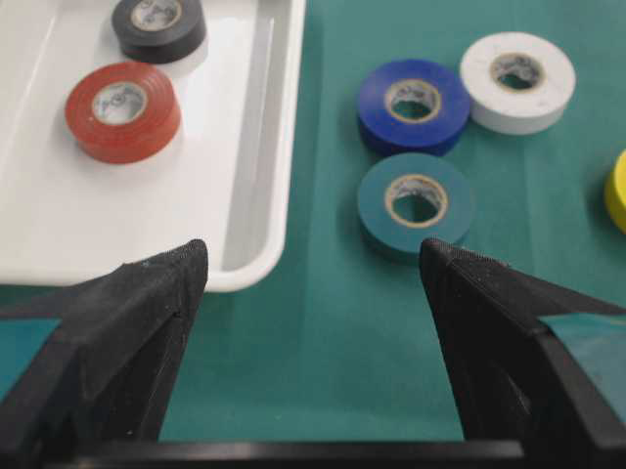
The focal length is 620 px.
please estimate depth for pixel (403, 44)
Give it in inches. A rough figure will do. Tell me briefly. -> Relative to the camera, pixel (403, 44) sits at a depth of 18 inches.
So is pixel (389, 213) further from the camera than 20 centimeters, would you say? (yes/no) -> Yes.
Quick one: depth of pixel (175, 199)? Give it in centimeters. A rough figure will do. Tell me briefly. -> Along the camera's viewing axis, pixel (175, 199) is 40 centimeters out.
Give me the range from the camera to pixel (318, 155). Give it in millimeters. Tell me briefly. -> The estimated depth of pixel (318, 155) from the camera is 415 millimeters.
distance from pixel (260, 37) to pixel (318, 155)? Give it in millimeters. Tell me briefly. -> The real-world distance between pixel (260, 37) and pixel (318, 155) is approximately 116 millimeters.
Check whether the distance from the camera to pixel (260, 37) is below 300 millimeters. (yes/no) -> No.
